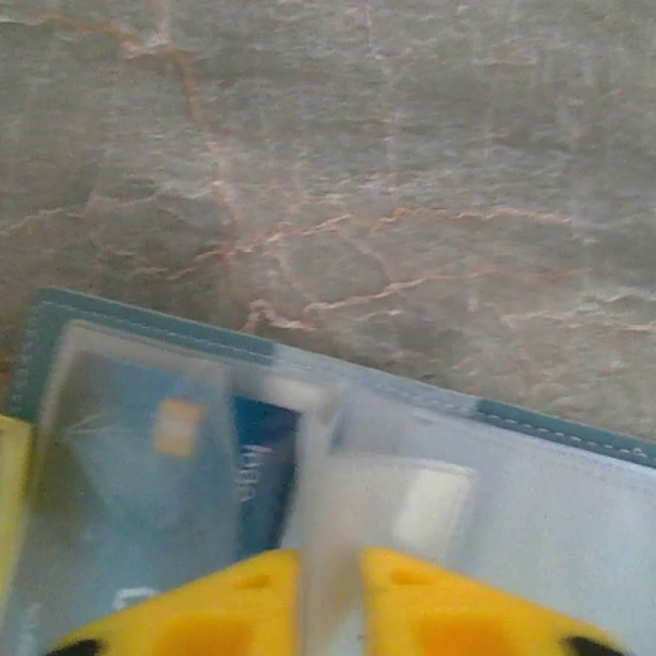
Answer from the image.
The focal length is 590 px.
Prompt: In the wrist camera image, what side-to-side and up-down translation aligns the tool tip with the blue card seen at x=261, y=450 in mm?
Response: That's 15 mm left and 0 mm up.

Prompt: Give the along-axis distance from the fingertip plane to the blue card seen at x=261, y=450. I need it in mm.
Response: Still 34 mm.

